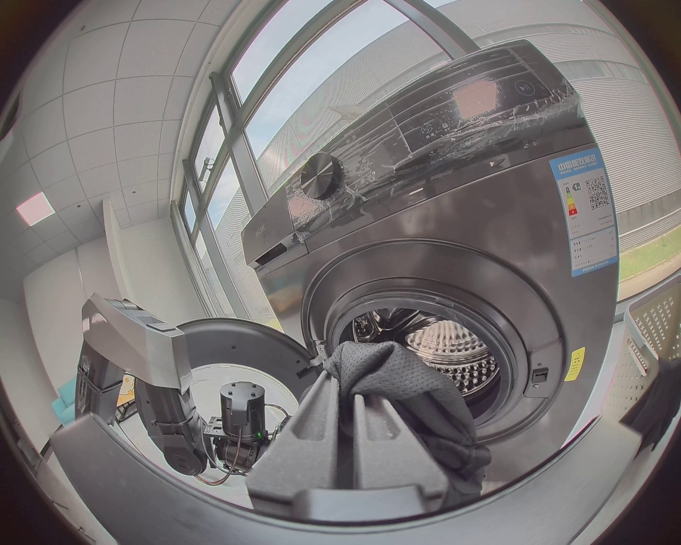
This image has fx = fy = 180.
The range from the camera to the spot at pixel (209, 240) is 2.25 m.
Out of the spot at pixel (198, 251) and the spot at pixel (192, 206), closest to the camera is the spot at pixel (192, 206).
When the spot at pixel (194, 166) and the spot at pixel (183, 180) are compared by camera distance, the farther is the spot at pixel (183, 180).
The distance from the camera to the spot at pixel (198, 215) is 2.19 m.
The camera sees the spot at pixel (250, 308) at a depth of 2.24 m.
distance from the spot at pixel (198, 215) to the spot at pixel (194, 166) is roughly 0.74 m
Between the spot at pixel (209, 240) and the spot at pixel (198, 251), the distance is 1.04 m.
